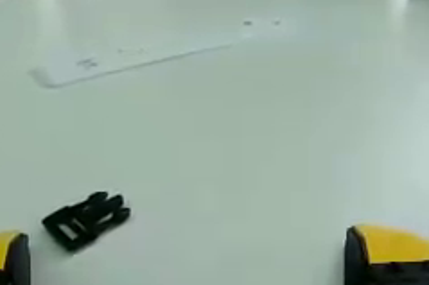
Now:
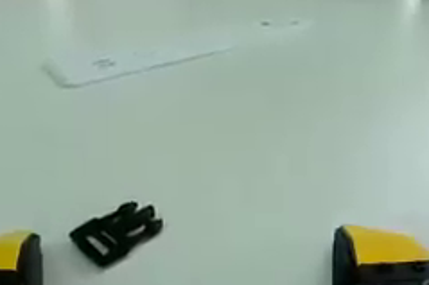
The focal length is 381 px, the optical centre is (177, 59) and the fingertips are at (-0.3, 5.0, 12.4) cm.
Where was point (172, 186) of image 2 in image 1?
[151, 180]
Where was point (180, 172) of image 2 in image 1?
[164, 170]
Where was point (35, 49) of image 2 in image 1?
[24, 52]
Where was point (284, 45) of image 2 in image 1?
[274, 44]
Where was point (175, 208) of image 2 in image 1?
[158, 205]
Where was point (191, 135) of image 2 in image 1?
[173, 131]
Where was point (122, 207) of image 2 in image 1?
[93, 195]
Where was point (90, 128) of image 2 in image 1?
[74, 125]
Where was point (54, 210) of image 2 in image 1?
[35, 204]
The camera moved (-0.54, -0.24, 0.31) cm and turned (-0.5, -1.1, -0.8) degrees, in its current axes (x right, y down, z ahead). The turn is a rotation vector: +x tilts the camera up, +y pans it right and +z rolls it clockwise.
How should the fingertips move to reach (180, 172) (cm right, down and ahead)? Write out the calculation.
Same point in image 1: (164, 170)
Lens distortion: too large to triangulate
Depth by eye ≈ 16.7 cm
Right of the camera ≈ 0.1 cm
Down from the camera ≈ 5.2 cm
Offset = (right, down, depth) - fingertips = (0.1, 5.2, 16.7) - (-0.3, 5.0, 12.4) = (0.4, 0.2, 4.3) cm
Between the fingers? no
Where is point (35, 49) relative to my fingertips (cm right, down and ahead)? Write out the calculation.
Same point in image 1: (24, 52)
Lens distortion: too large to triangulate
Depth by eye ≈ 34.7 cm
Right of the camera ≈ -13.7 cm
Down from the camera ≈ -1.0 cm
Offset = (right, down, depth) - fingertips = (-13.7, -1.0, 34.7) - (-0.3, 5.0, 12.4) = (-13.4, -6.0, 22.3) cm
Between the fingers? no
